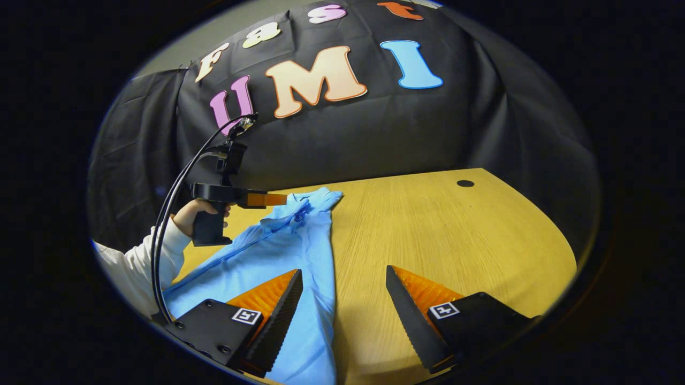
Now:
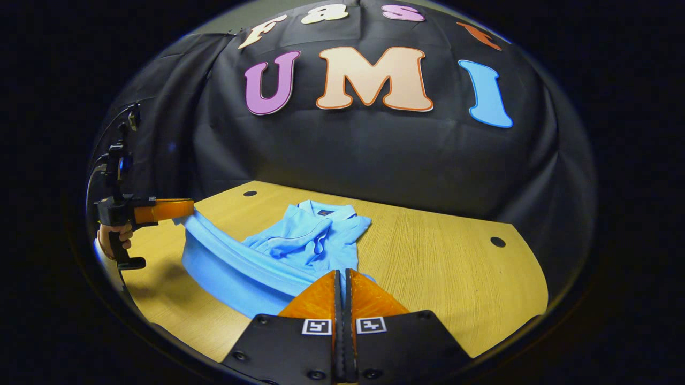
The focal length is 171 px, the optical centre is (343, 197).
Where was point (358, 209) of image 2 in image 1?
[332, 188]
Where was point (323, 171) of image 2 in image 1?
[297, 168]
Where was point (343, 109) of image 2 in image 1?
[297, 114]
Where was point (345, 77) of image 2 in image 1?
[291, 87]
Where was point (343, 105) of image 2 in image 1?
[296, 110]
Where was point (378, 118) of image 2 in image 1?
[326, 112]
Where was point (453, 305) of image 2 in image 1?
[423, 237]
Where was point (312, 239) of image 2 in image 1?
[294, 215]
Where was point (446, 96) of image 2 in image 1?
[376, 77]
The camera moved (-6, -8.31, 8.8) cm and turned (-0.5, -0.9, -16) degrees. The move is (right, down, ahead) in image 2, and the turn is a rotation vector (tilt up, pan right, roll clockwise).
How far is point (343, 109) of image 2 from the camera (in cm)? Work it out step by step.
Match in image 1: (297, 114)
Lens distortion: too large to triangulate
Depth ≈ 46.4 cm
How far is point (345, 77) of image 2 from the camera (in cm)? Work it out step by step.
Match in image 1: (291, 87)
Lens distortion: too large to triangulate
Depth ≈ 41.5 cm
